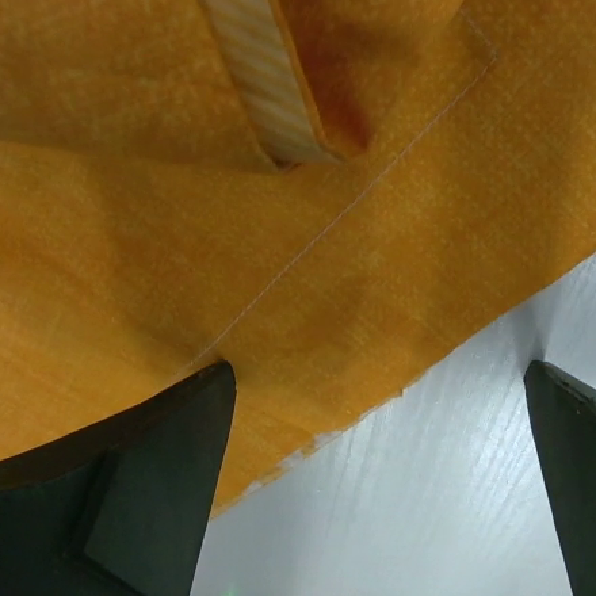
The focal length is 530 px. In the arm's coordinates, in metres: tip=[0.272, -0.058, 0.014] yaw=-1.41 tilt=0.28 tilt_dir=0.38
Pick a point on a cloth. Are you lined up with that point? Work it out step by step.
Cloth: pixel (343, 184)
Spot straight below the gripper: (378, 375)
Offset right in the image ~ -0.007 m
Offset up in the image ~ 0.057 m
Image right, in the arm's axes = (cos(yaw), sin(yaw)) = (cos(-1.41), sin(-1.41)) = (0.160, -0.987)
Image up, in the arm's axes = (-sin(yaw), cos(yaw)) = (0.987, 0.160)
Move = offset right * image right + offset up * image up = -0.007 * (0.160, -0.987) + 0.057 * (0.987, 0.160) = (0.055, 0.016) m
New position = tip + move = (0.272, -0.058) + (0.055, 0.016) = (0.327, -0.042) m
Length of the move = sqrt(0.055**2 + 0.016**2) = 0.057 m
Lined up (within 0.02 m)? 0.057 >= 0.02, so no
